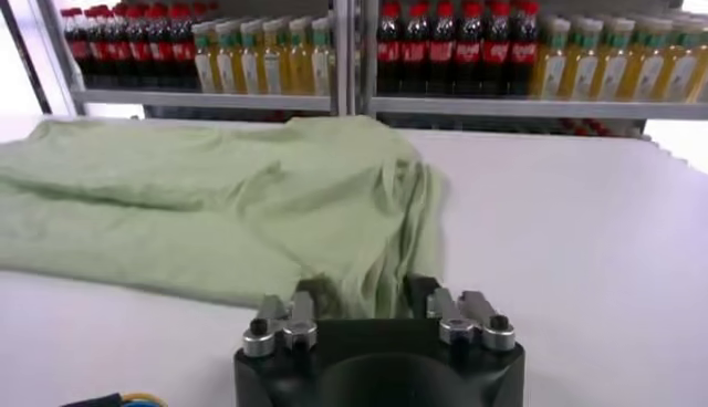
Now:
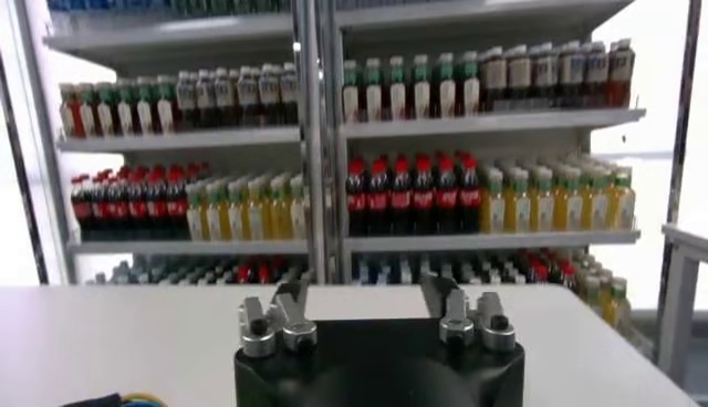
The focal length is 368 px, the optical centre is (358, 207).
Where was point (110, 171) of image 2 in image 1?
[104, 7]
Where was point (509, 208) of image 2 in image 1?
[569, 68]
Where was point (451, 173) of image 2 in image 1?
[506, 21]
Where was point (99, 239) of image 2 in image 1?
[102, 85]
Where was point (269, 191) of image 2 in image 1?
[287, 36]
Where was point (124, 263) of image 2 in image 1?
[135, 117]
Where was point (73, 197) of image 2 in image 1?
[67, 34]
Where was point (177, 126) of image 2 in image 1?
out of view
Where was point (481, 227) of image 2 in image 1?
[531, 90]
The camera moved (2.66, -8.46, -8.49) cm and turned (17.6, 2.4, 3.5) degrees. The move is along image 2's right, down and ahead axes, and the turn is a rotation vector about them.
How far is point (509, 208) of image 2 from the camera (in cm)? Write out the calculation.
In image 1: (569, 68)
Lens distortion: small
Corrected for the turn = (569, 68) rotated by (-17.6, -2.4, -3.5) degrees = (531, 178)
Disparity in y = 178 - 208 = -30 px
Pixels from centre = 178 - 207 = -29 px
Depth = (focal length * move down - pixels from centre * move ahead) / disparity = (368 * (-8.46) - (-29) * (-8.49)) / (-30) = (-3113.28 - 246.21) / (-30) = -3359.49 / (-30) = 112.0 cm
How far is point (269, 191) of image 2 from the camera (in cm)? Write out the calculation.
In image 1: (287, 36)
Lens distortion: small
Corrected for the turn = (287, 36) rotated by (-17.6, -2.4, -3.5) degrees = (271, 163)
Disparity in y = 163 - 191 = -28 px
Pixels from centre = 163 - 207 = -44 px
Depth = (focal length * move down - pixels from centre * move ahead) / disparity = (368 * (-8.46) - (-44) * (-8.49)) / (-28) = (-3113.28 - 373.56) / (-28) = -3486.84 / (-28) = 124.5 cm
